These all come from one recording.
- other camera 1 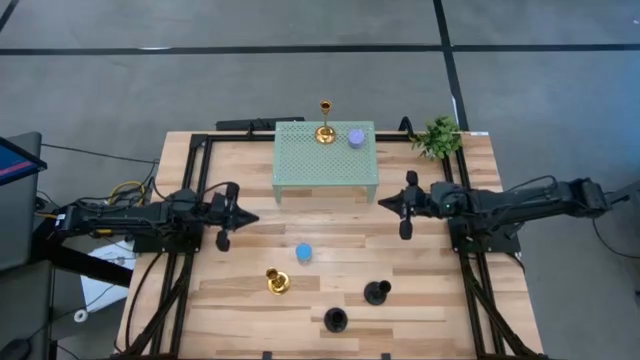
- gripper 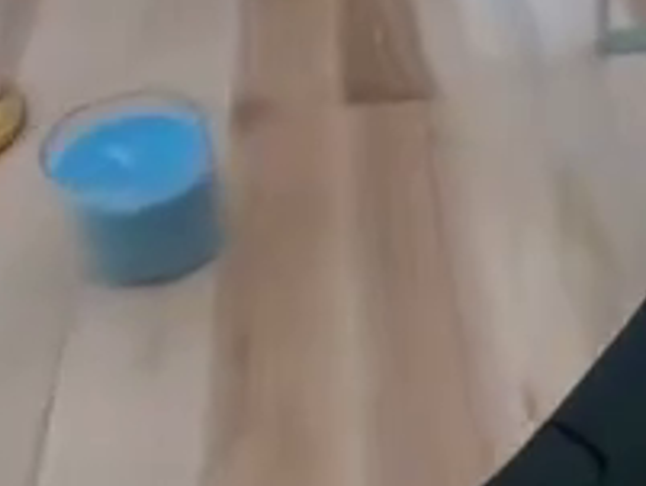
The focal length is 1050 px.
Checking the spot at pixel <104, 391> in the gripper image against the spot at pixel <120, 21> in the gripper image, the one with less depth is the spot at pixel <104, 391> in the gripper image.
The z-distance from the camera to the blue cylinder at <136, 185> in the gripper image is 35.0 centimetres.
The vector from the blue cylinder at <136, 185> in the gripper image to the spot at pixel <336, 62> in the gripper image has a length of 12.7 centimetres.
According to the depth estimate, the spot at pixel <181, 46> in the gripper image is 47.0 centimetres from the camera.
